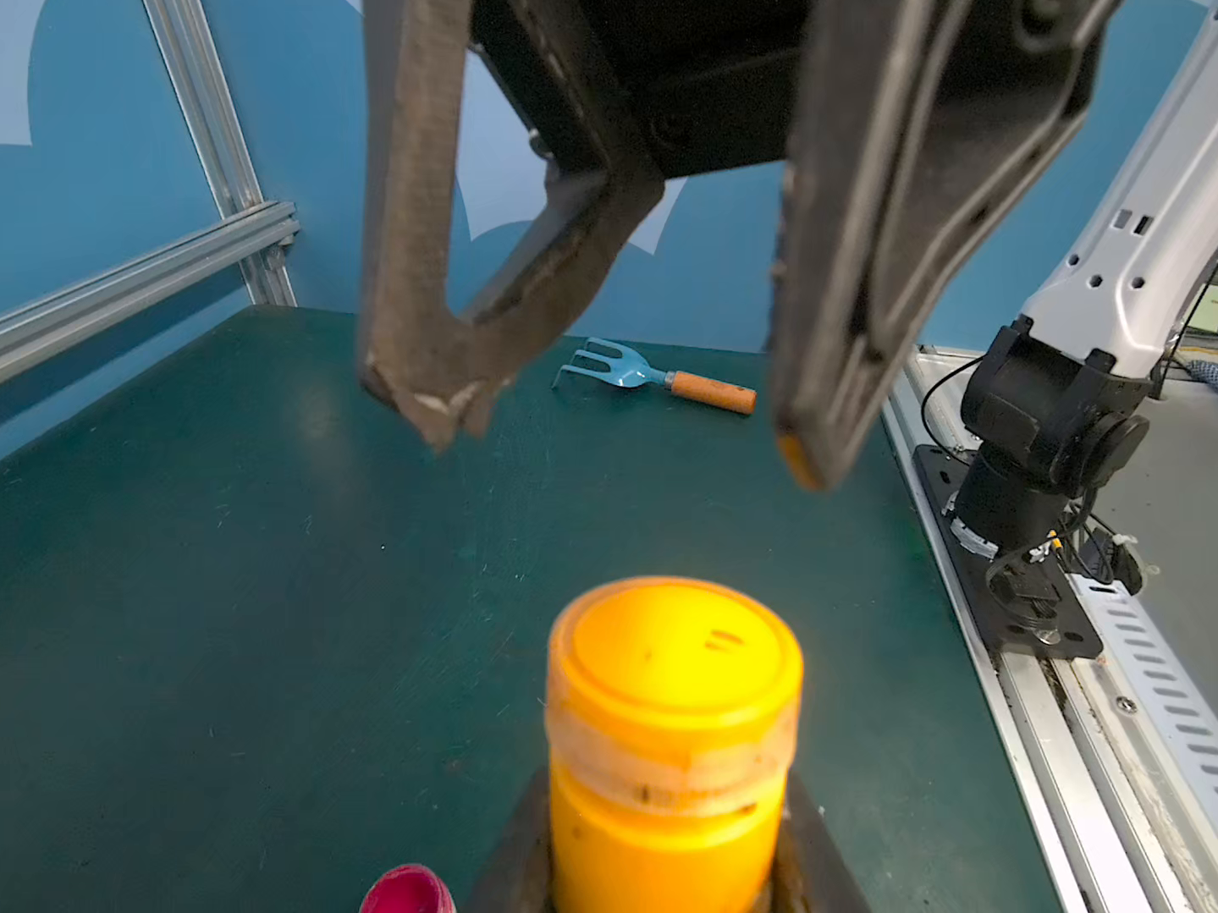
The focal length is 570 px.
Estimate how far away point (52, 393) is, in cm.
45.6
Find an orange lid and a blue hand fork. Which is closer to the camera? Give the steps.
Orange lid: pixel (674, 645), depth ≈ 7.1 cm
Blue hand fork: pixel (651, 376), depth ≈ 54.5 cm
Depths: 7.1 < 54.5
Closer: orange lid
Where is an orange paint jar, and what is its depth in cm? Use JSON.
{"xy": [669, 758], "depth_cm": 6.2}
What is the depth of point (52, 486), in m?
0.40
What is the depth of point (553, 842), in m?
0.07
